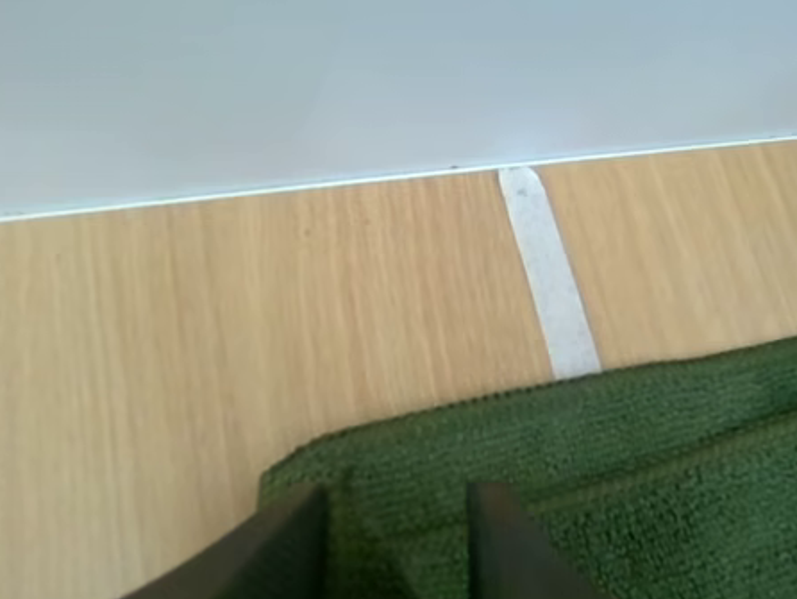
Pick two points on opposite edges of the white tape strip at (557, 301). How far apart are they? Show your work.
Physical size: about 5.6 cm
Endpoints: (520, 168), (578, 374)
Size in the image = sqrt((578 - 520)^2 + (374 - 168)^2) = 214 px
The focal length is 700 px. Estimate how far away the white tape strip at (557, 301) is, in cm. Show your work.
Depth = focal length * physical size / size in the image = 700 * 5.6 / 214 = 18.3 cm
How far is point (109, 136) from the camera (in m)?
0.14
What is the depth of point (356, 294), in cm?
16.3
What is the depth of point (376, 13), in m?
0.12
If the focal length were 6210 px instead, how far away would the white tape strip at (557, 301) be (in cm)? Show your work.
Depth = focal length * physical size / size in the image = 6210 * 5.6 / 214 = 162.5 cm
